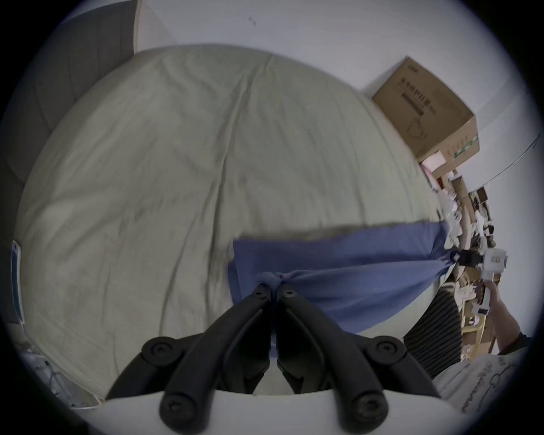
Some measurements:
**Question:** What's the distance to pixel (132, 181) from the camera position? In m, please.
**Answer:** 0.147 m

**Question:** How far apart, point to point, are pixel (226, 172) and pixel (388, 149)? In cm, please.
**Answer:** 55.1 cm

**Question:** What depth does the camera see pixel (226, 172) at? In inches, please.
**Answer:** 7.6 in

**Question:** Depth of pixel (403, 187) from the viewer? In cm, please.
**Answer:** 36.3 cm

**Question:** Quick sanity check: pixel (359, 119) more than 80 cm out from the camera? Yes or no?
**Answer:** No

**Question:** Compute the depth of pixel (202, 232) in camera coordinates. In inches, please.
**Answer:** 6.2 in

